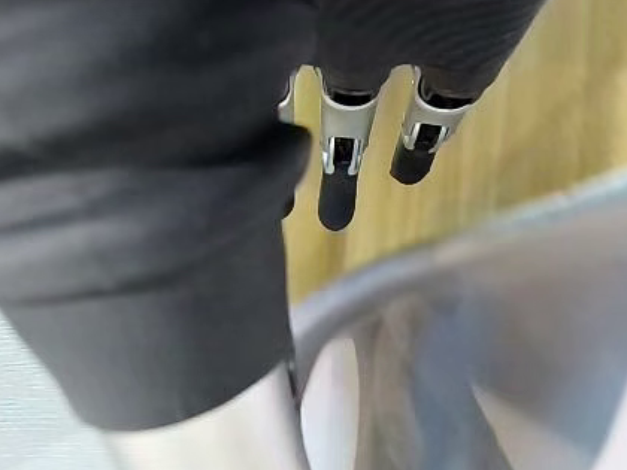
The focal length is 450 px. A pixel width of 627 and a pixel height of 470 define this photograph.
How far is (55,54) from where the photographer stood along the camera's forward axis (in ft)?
0.122

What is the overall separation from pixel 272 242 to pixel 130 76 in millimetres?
26

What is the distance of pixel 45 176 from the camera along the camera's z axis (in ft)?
0.138

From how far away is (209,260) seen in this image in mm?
50

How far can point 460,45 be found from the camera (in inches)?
3.13

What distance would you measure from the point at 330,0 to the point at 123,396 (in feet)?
0.195

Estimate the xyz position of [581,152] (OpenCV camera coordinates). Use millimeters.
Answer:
(61, -19, 102)

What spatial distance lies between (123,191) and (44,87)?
1.1cm

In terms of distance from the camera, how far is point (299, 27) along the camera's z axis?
5.0 centimetres

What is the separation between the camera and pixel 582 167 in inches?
4.03

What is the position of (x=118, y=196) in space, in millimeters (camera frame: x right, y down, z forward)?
(-19, -4, 44)

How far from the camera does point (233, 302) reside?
0.177 feet

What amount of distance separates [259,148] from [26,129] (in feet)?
0.074

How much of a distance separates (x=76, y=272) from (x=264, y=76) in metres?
0.028

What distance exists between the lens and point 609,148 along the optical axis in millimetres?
96

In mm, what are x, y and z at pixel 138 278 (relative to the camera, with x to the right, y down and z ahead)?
(-18, 5, 46)

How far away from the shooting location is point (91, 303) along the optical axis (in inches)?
1.87

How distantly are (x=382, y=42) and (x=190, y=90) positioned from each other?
4.8 centimetres
